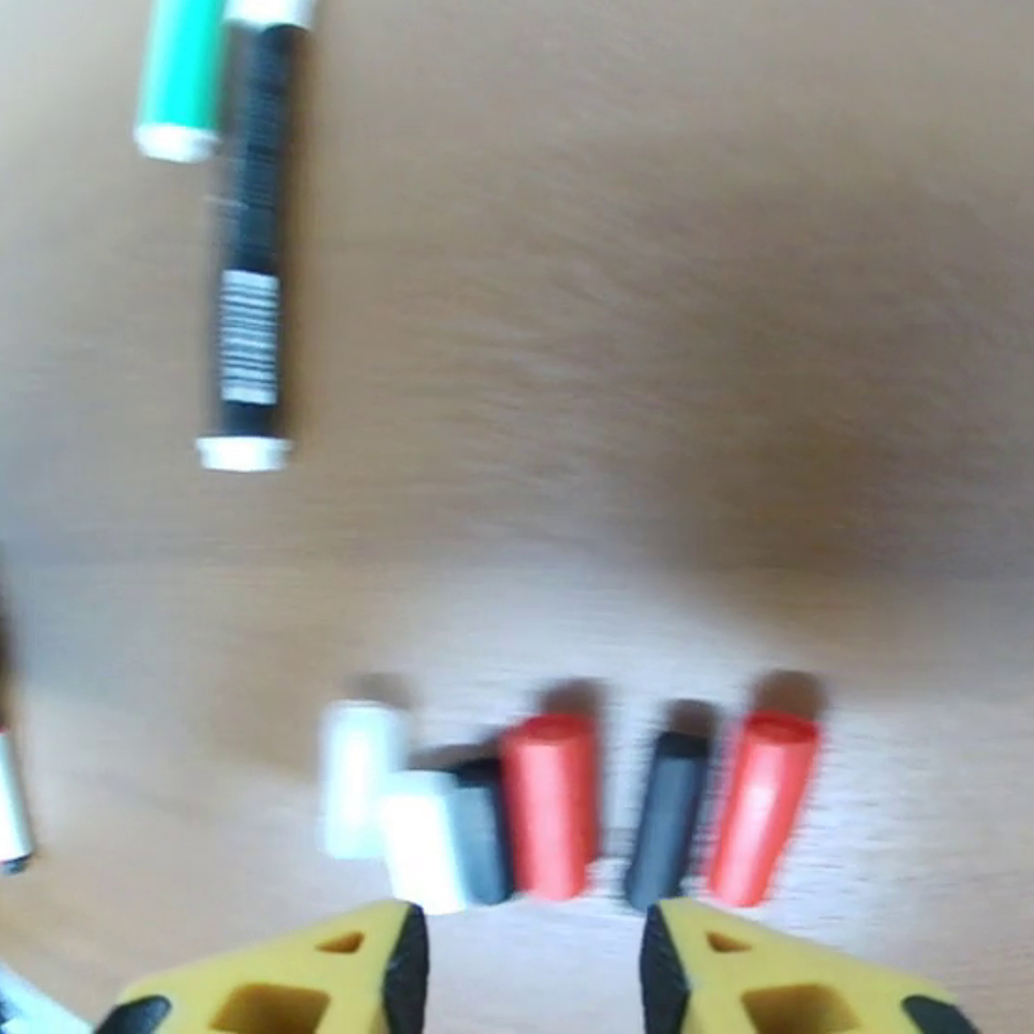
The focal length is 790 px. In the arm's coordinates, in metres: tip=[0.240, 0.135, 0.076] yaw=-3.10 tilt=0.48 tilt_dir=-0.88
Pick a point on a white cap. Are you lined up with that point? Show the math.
White cap: pixel (421, 847)
Spot straight below the gripper: (662, 749)
Gap right in the image ≈ -0.053 m
Gap up in the image ≈ -0.031 m
Image right, in the arm's axes = (cos(yaw), sin(yaw)) = (cos(-3.10), sin(-3.10)) = (-0.999, -0.042)
Image up, in the arm's axes = (-sin(yaw), cos(yaw)) = (0.042, -0.999)
Move = gap right × image right + gap up × image up = -0.053 × (-0.999, -0.042) + (-0.031) × (0.042, -0.999) = (0.052, 0.033) m
Target = tip + move = (0.240, 0.135) + (0.052, 0.033) = (0.292, 0.168) m
Distance to move = √(0.052² + 0.033²) = 0.062 m
Lined up (within 0.02 m)? 0.062 ≥ 0.02, so no
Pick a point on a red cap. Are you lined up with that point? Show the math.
Red cap: pixel (767, 780)
Spot straight below the gripper: (662, 749)
Gap right in the image ≈ 0.021 m
Gap up in the image ≈ -0.004 m
Image right, in the arm's axes = (cos(yaw), sin(yaw)) = (cos(-3.10), sin(-3.10)) = (-0.999, -0.042)
Image up, in the arm's axes = (-sin(yaw), cos(yaw)) = (0.042, -0.999)
Move = gap right × image right + gap up × image up = 0.021 × (-0.999, -0.042) + (-0.004) × (0.042, -0.999) = (-0.021, 0.003) m
Target = tip + move = (0.240, 0.135) + (-0.021, 0.003) = (0.219, 0.138) m
Distance to move = √((-0.021)² + 0.003²) = 0.021 m
Lined up (within 0.02 m)? 0.021 ≥ 0.02, so no
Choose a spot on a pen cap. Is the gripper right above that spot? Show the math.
Pen cap: pixel (363, 733)
Spot straight below the gripper: (662, 749)
Gap right in the image ≈ -0.073 m
Gap up in the image ≈ -0.009 m (measured in the arm's xy plane; from this camera angle, the point appears above the landing spot)
Image right, in the arm's axes = (cos(yaw), sin(yaw)) = (cos(-3.10), sin(-3.10)) = (-0.999, -0.042)
Image up, in the arm's axes = (-sin(yaw), cos(yaw)) = (0.042, -0.999)
Move = gap right × image right + gap up × image up = -0.073 × (-0.999, -0.042) + (-0.009) × (0.042, -0.999) = (0.073, 0.012) m
Target = tip + move = (0.240, 0.135) + (0.073, 0.012) = (0.313, 0.147) m
Distance to move = √(0.073² + 0.012²) = 0.074 m
Lined up (within 0.02 m)? 0.074 ≥ 0.02, so no
